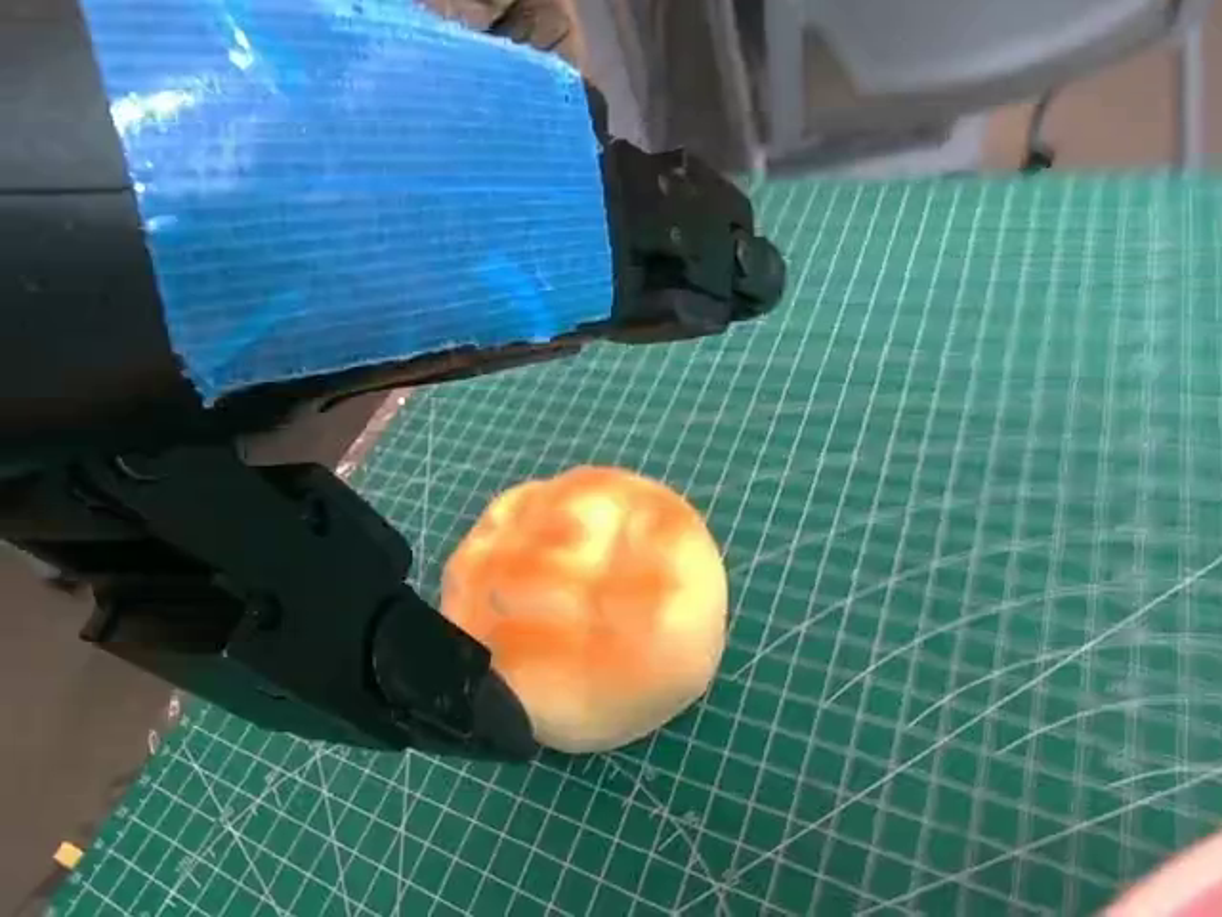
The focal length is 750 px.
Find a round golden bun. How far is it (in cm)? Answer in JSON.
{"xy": [592, 600], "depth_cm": 17.5}
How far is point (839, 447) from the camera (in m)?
0.240
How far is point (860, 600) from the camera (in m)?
0.206
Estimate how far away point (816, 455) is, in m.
0.240
